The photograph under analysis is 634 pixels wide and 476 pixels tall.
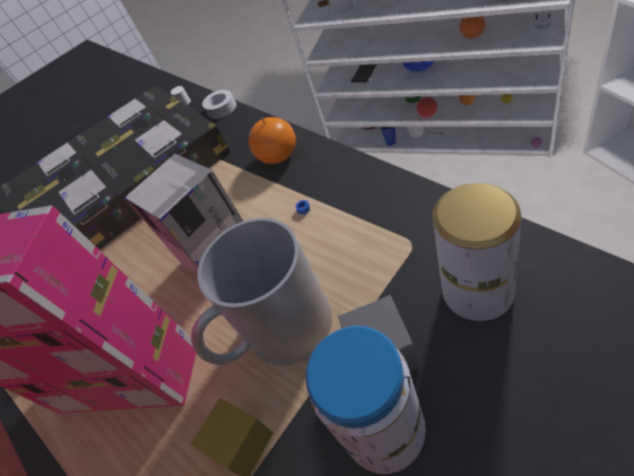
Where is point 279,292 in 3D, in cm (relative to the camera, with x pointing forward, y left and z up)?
(37.0, 2.9, -4.3)

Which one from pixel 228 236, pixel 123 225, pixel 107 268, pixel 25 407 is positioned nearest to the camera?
pixel 107 268

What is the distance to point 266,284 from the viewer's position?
1.609 ft

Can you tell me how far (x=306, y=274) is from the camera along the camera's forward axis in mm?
400

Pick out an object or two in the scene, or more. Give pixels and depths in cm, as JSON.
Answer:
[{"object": "jar", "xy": [366, 398], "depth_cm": 28.4}, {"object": "box", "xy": [113, 164], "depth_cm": 65.2}, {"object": "can", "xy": [477, 249], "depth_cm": 33.7}]

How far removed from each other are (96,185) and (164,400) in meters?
0.326

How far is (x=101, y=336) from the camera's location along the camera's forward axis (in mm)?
359

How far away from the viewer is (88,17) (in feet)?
5.932

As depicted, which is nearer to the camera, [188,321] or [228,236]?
[228,236]

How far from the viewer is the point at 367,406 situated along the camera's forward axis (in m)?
0.281

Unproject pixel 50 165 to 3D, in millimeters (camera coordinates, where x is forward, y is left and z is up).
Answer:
(694, 393, 107)

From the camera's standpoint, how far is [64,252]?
0.333 meters

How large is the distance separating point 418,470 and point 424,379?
0.072m

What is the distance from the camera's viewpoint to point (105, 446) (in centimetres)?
45.5

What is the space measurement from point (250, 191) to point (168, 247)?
0.136 meters

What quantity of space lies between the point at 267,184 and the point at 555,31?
130.2 cm

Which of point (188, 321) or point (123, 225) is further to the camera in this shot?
point (123, 225)

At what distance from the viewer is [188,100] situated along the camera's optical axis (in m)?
0.801
